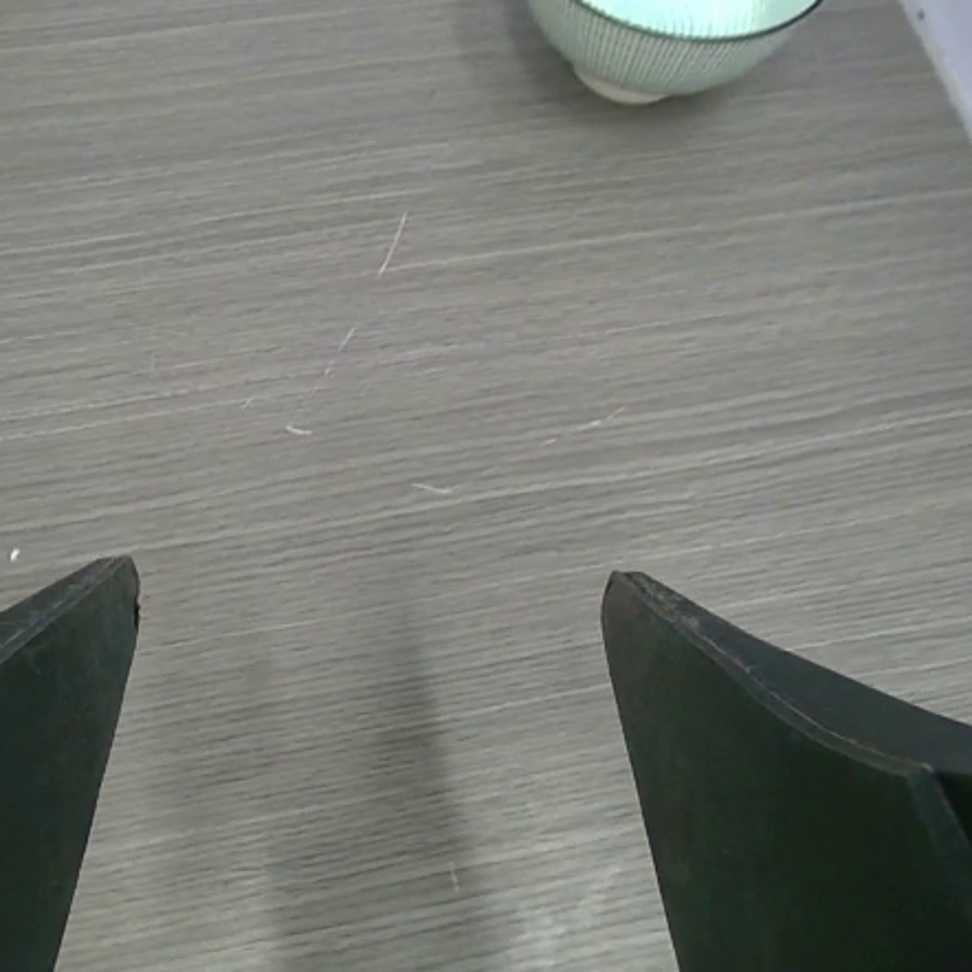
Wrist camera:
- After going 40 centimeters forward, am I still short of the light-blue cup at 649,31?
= no
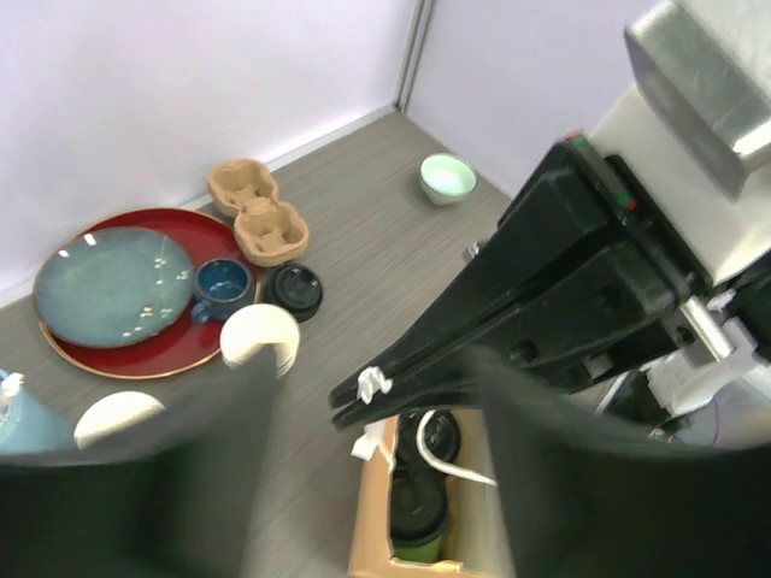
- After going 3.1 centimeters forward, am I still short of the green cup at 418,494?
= yes
